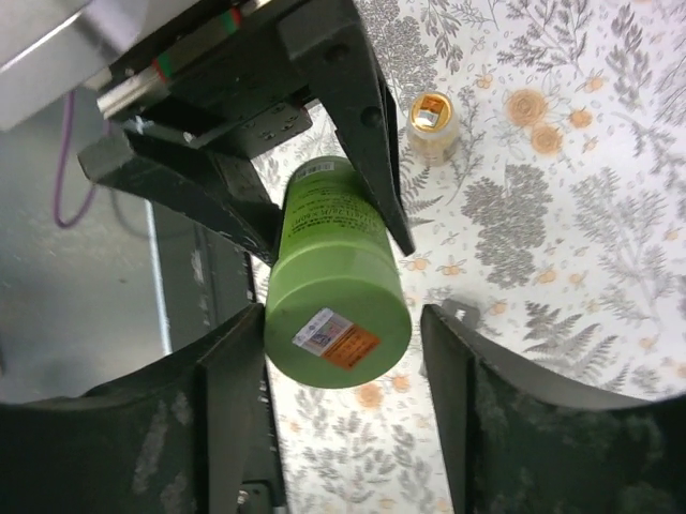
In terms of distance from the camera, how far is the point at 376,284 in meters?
0.131

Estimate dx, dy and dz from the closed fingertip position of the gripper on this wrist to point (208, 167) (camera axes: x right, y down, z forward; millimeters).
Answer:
(-55, -58, 23)

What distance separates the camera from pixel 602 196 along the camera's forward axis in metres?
0.421

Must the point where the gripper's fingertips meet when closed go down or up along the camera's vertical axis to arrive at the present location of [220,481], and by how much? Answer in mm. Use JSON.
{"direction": "down", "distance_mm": 33}

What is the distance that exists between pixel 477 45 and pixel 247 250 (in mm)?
401

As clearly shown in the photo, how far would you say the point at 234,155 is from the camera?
0.199m

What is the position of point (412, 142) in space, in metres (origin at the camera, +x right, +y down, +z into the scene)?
(0.064, -0.116, 0.412)

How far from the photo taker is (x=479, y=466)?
9.0 centimetres

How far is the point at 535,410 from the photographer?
63 millimetres

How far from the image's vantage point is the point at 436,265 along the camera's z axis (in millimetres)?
457

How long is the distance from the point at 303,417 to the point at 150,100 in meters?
0.421

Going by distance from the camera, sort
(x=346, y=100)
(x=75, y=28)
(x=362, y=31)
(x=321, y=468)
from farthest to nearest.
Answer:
1. (x=321, y=468)
2. (x=346, y=100)
3. (x=362, y=31)
4. (x=75, y=28)

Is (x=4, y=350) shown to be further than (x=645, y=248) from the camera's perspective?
Yes

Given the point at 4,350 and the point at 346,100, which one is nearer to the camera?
the point at 346,100

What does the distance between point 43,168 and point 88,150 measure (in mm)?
584

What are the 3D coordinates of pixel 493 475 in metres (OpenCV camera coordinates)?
(0.029, 0.042, 0.081)

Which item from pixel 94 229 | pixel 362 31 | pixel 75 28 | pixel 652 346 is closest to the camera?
pixel 75 28

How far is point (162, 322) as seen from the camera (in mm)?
532

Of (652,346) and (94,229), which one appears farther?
(94,229)

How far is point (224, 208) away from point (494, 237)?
1.127ft

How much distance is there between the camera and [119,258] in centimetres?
55.1

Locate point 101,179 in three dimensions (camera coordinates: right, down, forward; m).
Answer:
(-0.078, -0.026, 0.133)

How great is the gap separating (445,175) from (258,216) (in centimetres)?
31.4

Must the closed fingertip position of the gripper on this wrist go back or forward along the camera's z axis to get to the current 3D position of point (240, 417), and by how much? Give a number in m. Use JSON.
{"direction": "back", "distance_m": 0.032}

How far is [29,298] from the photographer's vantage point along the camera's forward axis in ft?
1.922

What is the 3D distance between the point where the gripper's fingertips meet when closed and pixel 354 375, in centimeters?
2.2

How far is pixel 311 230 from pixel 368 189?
0.118ft
